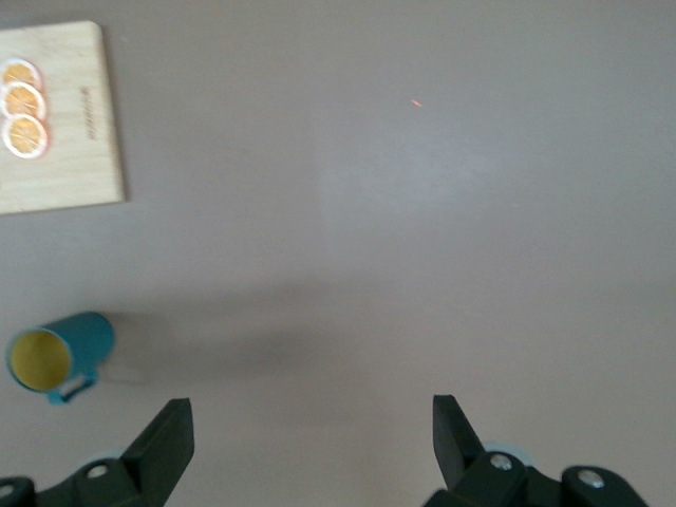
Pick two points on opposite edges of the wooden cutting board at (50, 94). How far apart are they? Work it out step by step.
Physical size ≈ 23.7 cm
Edges: (43, 25), (62, 207)
Apparent size = sqrt((62 - 43)^2 + (207 - 25)^2) = 183 px
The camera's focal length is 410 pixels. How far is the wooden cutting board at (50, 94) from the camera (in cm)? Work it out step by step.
Depth = focal length * physical size / apparent size = 410 * 23.7 / 183 = 53.1 cm
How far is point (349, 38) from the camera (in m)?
0.541
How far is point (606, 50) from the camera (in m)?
0.534
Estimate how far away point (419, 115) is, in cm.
54.8
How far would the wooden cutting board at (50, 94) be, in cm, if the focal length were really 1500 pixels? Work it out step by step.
Depth = focal length * physical size / apparent size = 1500 * 23.7 / 183 = 194.3 cm
